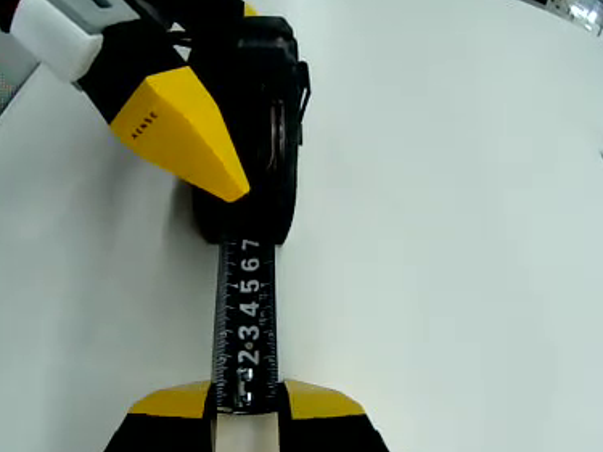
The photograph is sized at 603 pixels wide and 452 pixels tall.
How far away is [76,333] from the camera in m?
0.129

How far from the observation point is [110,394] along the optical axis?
116 millimetres

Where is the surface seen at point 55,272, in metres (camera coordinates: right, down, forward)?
(-0.127, 0.025, 0.144)

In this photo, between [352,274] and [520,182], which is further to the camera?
[520,182]

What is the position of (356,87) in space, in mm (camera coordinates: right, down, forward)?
(43, -99, 232)

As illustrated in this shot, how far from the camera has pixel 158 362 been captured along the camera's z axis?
5.01 inches

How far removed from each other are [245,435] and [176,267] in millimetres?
82

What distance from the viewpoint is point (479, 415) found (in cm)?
12.1

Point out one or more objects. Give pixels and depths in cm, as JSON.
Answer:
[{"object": "blade", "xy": [246, 311], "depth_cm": 12.4}]

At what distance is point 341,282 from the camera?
0.502 ft

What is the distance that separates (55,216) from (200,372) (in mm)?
127

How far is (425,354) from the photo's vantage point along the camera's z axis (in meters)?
0.136

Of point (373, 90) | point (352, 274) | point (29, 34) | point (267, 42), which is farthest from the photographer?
point (373, 90)

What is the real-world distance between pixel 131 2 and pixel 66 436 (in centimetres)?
17.6

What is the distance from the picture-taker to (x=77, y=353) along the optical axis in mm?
124

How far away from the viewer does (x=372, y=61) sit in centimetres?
25.5

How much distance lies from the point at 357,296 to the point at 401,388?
4.6cm

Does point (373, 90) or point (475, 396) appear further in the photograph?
point (373, 90)
